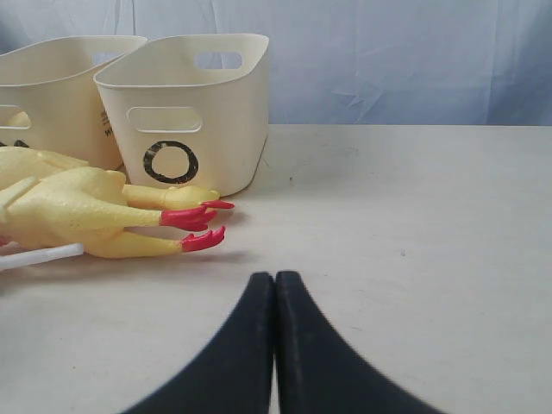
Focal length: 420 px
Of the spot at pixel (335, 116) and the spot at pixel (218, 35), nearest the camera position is the spot at pixel (218, 35).
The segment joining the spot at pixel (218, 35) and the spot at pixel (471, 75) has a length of 432 mm.
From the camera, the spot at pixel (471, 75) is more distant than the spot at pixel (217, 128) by 270 mm.
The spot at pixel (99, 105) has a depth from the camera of 523 mm.
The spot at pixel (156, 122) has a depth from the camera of 483 mm.
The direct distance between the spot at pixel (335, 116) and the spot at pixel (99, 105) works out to 449 mm.
